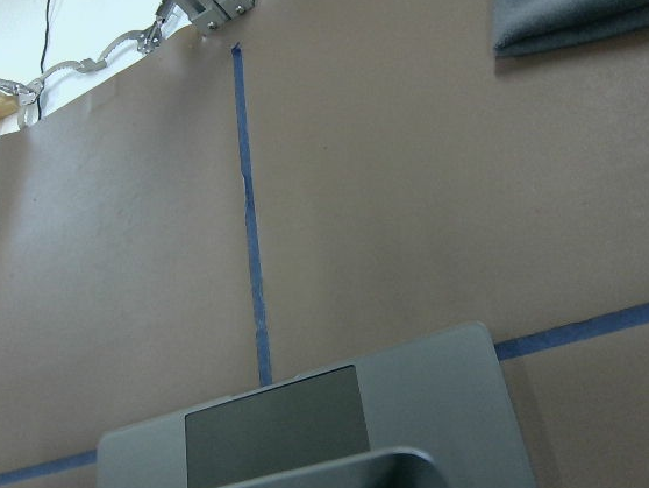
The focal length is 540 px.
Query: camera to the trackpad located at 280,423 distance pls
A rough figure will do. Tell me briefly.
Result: From where the picture was taken, the trackpad located at 280,423 is about 34 centimeters away.
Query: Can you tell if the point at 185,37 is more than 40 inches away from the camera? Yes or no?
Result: no
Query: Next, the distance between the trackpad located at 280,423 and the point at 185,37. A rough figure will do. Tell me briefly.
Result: The 3D distance between the trackpad located at 280,423 and the point at 185,37 comes to 41 centimeters.
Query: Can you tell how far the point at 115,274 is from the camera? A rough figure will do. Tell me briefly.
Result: The estimated depth of the point at 115,274 from the camera is 48 centimeters.
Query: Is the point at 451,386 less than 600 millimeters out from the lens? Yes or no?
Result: yes
